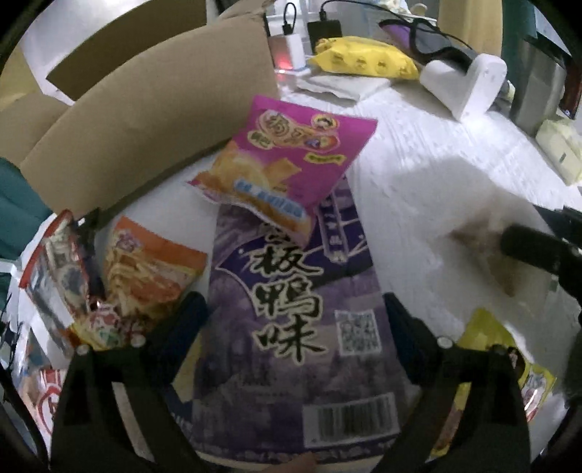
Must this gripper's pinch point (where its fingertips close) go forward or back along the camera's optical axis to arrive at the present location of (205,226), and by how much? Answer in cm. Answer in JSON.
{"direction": "forward", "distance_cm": 3.2}

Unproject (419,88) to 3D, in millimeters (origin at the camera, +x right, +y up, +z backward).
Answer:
(182, 207, -225)

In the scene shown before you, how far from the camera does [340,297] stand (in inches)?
4.04

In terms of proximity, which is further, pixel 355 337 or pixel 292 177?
pixel 292 177

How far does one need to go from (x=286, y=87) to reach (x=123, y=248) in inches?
11.22

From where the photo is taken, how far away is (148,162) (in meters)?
0.168

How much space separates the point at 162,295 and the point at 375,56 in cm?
32.1

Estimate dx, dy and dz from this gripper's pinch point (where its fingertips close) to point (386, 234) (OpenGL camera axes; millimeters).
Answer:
(62, 36, -4)

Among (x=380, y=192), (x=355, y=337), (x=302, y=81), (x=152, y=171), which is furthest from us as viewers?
(x=302, y=81)

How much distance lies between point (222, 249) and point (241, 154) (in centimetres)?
6.6

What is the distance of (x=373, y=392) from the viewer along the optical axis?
7.2 centimetres

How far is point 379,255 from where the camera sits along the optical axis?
5.05 inches

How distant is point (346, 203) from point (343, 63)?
197mm

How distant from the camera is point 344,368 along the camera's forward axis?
81mm

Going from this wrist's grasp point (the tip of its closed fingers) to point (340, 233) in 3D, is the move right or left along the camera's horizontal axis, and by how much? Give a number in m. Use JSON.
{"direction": "right", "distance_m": 0.029}

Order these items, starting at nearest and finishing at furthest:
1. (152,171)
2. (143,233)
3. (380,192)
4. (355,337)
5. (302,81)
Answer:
1. (355,337)
2. (143,233)
3. (380,192)
4. (152,171)
5. (302,81)

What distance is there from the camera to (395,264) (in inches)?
4.85

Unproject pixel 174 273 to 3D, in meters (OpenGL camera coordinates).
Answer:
(-0.072, -0.023, -0.126)

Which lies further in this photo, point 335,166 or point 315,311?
point 335,166

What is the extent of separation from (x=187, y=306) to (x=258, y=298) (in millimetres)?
35

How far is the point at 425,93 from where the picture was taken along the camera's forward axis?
21.8cm

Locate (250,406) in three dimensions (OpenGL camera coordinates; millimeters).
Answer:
(-17, -72, -74)

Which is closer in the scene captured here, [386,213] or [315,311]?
[315,311]

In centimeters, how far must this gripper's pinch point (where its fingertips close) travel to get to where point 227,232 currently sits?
5.3

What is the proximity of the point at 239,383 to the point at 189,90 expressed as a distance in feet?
0.667

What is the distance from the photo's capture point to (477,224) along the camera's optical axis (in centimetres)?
9.0

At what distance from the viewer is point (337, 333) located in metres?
0.091
